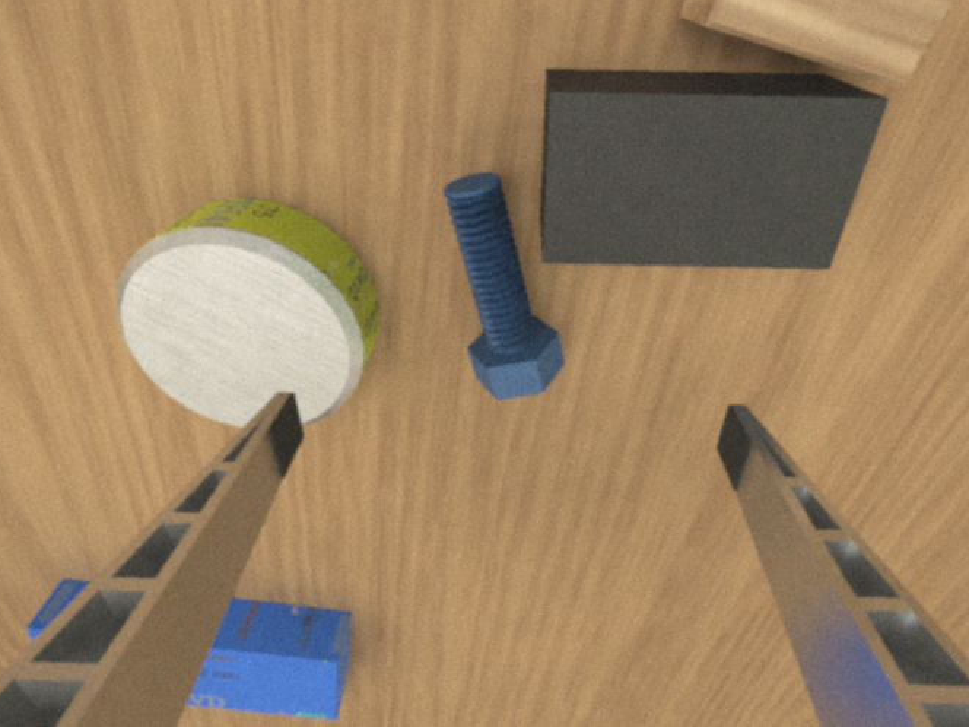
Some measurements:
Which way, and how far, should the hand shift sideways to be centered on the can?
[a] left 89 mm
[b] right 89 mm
[a] left 89 mm
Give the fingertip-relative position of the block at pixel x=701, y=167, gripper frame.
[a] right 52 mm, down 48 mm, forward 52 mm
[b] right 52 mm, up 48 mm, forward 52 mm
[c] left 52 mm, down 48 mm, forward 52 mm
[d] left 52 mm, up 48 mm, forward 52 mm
[b] right 52 mm, up 48 mm, forward 52 mm
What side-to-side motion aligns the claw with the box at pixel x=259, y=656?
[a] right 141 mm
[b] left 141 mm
[b] left 141 mm
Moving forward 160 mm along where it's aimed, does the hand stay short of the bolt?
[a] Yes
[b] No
[b] No
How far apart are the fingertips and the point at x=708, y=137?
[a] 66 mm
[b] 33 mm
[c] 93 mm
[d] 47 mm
[c] 93 mm
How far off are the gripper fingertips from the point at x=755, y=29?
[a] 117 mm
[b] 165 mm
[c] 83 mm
[a] 117 mm
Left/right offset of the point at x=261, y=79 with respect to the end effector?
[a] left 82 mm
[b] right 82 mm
[a] left 82 mm
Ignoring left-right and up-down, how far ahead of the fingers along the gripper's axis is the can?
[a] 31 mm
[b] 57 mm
[b] 57 mm
